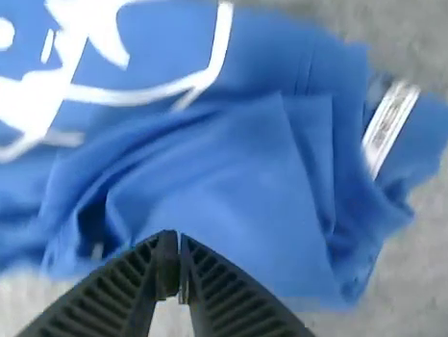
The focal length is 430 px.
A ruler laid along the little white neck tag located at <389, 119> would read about 3.5cm.
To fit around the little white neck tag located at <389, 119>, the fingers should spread 1.3cm.
